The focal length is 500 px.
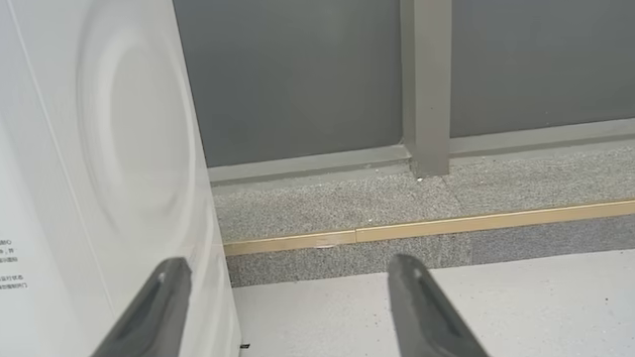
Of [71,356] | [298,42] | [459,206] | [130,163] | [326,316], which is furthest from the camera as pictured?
[298,42]

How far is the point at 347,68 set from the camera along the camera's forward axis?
4.231 feet

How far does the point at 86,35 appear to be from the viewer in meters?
0.42

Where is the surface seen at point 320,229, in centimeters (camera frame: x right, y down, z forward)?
(0.4, 10.9, 106.5)

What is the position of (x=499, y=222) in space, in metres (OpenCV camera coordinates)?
(0.375, 0.092, 1.051)

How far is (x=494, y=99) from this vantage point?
1.32m

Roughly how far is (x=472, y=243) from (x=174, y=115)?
69.2cm

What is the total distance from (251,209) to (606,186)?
795 mm

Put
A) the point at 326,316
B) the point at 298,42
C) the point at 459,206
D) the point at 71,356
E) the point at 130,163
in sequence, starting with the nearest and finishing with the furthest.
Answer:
the point at 71,356, the point at 130,163, the point at 326,316, the point at 459,206, the point at 298,42

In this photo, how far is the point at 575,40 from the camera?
4.203 feet

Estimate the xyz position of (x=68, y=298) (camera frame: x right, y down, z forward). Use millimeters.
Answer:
(-174, 82, 330)

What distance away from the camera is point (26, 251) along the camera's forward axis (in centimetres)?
31.3

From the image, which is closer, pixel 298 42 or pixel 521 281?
pixel 521 281

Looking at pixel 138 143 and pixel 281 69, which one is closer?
pixel 138 143

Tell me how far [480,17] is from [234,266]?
81.9 centimetres

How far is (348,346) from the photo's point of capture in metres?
0.87

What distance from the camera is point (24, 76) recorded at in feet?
1.04

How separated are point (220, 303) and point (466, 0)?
91.0cm

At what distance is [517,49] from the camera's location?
4.189 feet

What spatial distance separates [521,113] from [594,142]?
0.20 meters

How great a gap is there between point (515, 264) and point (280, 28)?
0.77m

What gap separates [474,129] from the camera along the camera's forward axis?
1.34 meters
